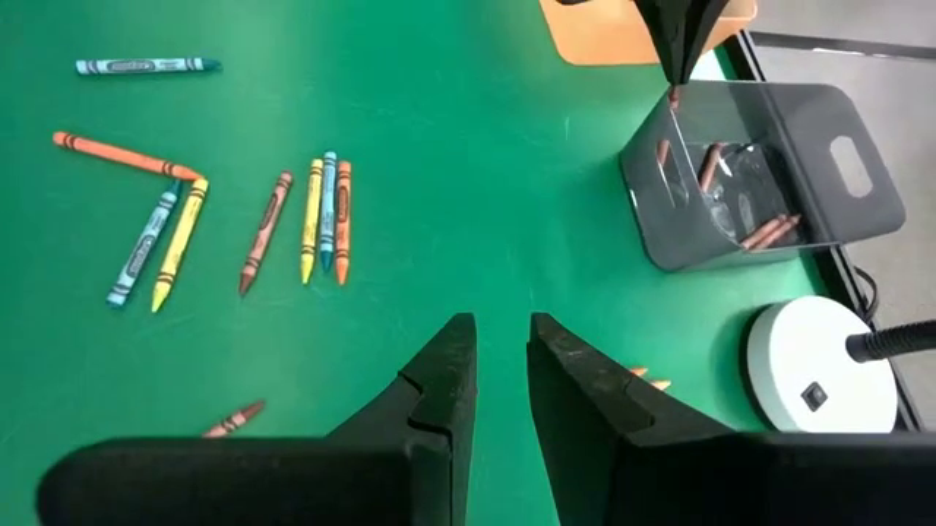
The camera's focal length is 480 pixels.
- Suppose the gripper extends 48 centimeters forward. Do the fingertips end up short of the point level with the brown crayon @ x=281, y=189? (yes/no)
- no
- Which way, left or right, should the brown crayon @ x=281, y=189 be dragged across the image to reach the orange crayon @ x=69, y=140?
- left
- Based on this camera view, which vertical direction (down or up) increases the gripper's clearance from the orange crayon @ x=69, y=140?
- down
